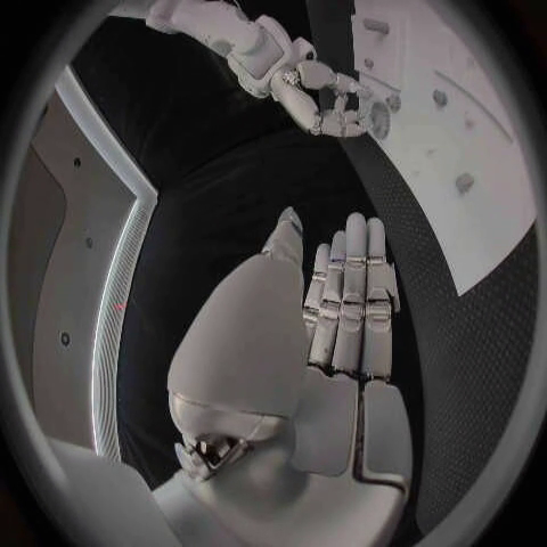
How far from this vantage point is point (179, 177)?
138.2 cm

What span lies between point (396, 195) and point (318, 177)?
2.322 feet

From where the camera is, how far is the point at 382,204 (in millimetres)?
288

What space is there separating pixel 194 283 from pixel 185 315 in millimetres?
155

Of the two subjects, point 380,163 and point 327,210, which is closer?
point 380,163

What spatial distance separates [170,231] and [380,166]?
53.99 inches

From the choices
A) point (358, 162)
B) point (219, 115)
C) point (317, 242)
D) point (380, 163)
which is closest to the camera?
point (380, 163)

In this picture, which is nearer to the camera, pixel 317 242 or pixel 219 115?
pixel 317 242

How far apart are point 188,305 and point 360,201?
104.4 cm

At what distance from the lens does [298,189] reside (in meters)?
0.856

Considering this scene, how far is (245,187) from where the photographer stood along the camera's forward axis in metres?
0.989

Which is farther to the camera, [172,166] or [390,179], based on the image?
[172,166]

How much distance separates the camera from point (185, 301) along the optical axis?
810mm

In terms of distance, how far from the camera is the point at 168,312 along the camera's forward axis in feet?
2.702

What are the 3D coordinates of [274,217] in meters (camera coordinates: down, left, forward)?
(-0.243, 0.014, 0.824)

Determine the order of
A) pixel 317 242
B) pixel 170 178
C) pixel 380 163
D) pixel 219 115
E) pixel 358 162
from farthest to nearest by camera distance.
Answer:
pixel 170 178
pixel 219 115
pixel 317 242
pixel 358 162
pixel 380 163

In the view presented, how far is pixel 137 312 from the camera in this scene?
91.3 cm

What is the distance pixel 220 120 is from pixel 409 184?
4.764ft

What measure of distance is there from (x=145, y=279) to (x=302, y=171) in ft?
4.412

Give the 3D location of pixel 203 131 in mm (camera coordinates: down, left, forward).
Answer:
(-1015, 652, 1094)

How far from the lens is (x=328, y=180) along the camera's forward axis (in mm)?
827

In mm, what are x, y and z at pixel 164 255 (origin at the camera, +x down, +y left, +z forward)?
(-109, 851, 1015)

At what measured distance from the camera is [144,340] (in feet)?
2.664
